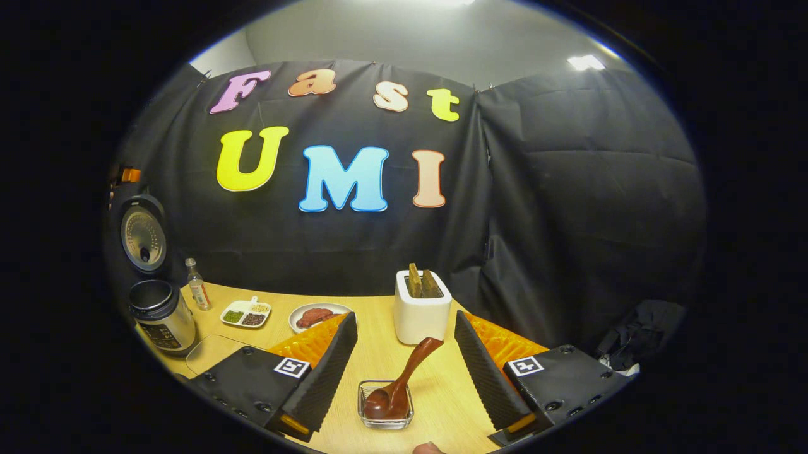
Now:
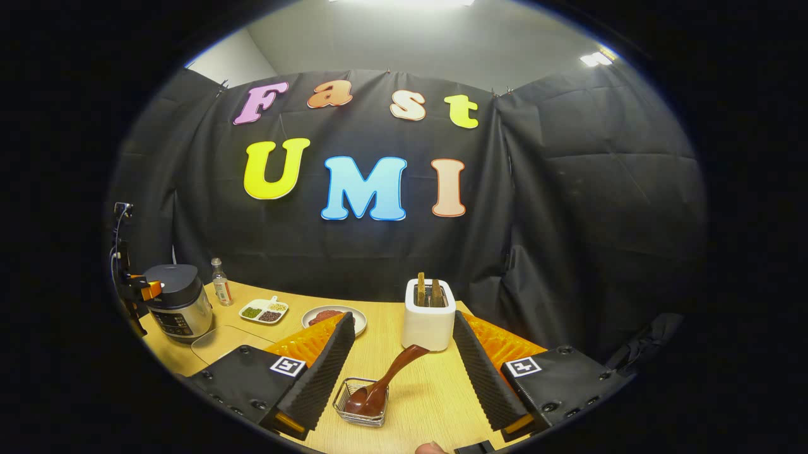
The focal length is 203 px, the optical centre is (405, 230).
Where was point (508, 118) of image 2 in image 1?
[488, 113]
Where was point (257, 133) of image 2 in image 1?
[234, 122]
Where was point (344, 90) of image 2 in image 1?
[328, 79]
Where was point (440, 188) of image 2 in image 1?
[420, 179]
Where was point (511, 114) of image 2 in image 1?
[492, 109]
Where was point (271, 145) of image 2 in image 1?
[248, 133]
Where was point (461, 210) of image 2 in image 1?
[441, 201]
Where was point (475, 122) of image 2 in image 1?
[456, 115]
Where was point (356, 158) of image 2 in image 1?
[337, 148]
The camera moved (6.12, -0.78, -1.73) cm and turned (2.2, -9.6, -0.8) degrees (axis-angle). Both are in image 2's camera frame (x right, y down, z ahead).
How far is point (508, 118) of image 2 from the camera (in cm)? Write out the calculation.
In image 1: (488, 113)
Lens distortion: too large to triangulate
Depth by eye: about 91.2 cm
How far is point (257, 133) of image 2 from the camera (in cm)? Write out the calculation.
In image 1: (234, 122)
Lens distortion: too large to triangulate
Depth by eye: about 74.1 cm
